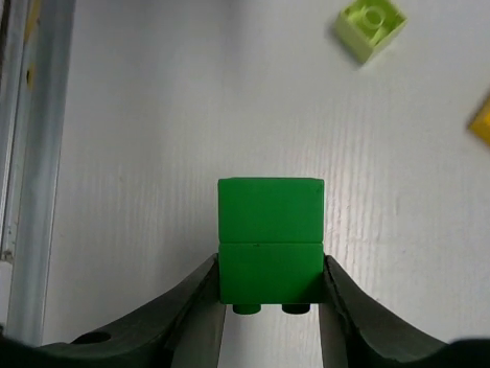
Measure the width of the dark green brick at pixel (261,210) from the image.

19 mm

How far should the jaws open to grab the small square lime brick at pixel (368,24)?

37 mm

How far away from the viewer does the small square lime brick at pixel (368,24) sit?

255 mm

